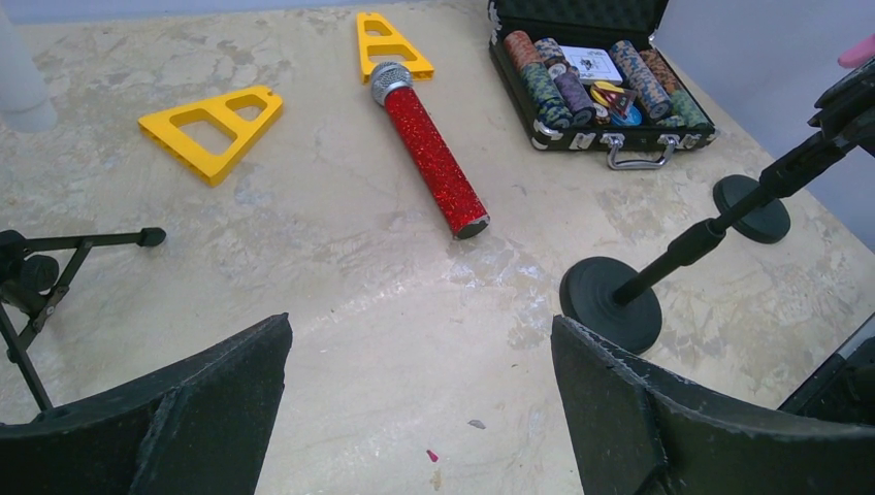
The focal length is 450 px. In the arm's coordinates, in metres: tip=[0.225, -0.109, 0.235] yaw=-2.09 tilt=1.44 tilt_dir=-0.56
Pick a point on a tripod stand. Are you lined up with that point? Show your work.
Tripod stand: at (28, 270)
Going straight down, the gripper lands at: (358, 448)
Gap right in the image ≈ -0.208 m
Gap up in the image ≈ 0.074 m
Image right, in the arm's axes = (cos(yaw), sin(yaw)) = (cos(-2.09), sin(-2.09)) = (-0.496, -0.868)
Image up, in the arm's axes = (-sin(yaw), cos(yaw)) = (0.868, -0.496)
Move = gap right × image right + gap up × image up = -0.208 × (-0.496, -0.868) + 0.074 × (0.868, -0.496) = (0.167, 0.144) m
Target = tip + move = (0.225, -0.109) + (0.167, 0.144) = (0.392, 0.035) m
Distance to move = √(0.167² + 0.144²) = 0.221 m
Lined up (within 0.02 m)? 0.221 ≥ 0.02, so no
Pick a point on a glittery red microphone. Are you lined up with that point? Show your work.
Glittery red microphone: at (457, 200)
Going straight down, the gripper lands at: (358, 448)
Gap right in the image ≈ 0.070 m
Gap up in the image ≈ 0.223 m
Image right, in the arm's axes = (cos(yaw), sin(yaw)) = (cos(-2.09), sin(-2.09)) = (-0.496, -0.868)
Image up, in the arm's axes = (-sin(yaw), cos(yaw)) = (0.868, -0.496)
Move = gap right × image right + gap up × image up = 0.070 × (-0.496, -0.868) + 0.223 × (0.868, -0.496) = (0.159, -0.171) m
Target = tip + move = (0.225, -0.109) + (0.159, -0.171) = (0.384, -0.280) m
Distance to move = √(0.159² + (-0.171)²) = 0.233 m
Lined up (within 0.02 m)? 0.233 ≥ 0.02, so no
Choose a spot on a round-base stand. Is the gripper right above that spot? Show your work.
Round-base stand: at (627, 324)
Going straight down, the gripper lands at: (358, 448)
Gap right in the image ≈ 0.248 m
Gap up in the image ≈ 0.120 m
Image right, in the arm's axes = (cos(yaw), sin(yaw)) = (cos(-2.09), sin(-2.09)) = (-0.496, -0.868)
Image up, in the arm's axes = (-sin(yaw), cos(yaw)) = (0.868, -0.496)
Move = gap right × image right + gap up × image up = 0.248 × (-0.496, -0.868) + 0.120 × (0.868, -0.496) = (-0.019, -0.275) m
Target = tip + move = (0.225, -0.109) + (-0.019, -0.275) = (0.206, -0.384) m
Distance to move = √((-0.019)² + (-0.275)²) = 0.276 m
Lined up (within 0.02 m)? 0.276 ≥ 0.02, so no
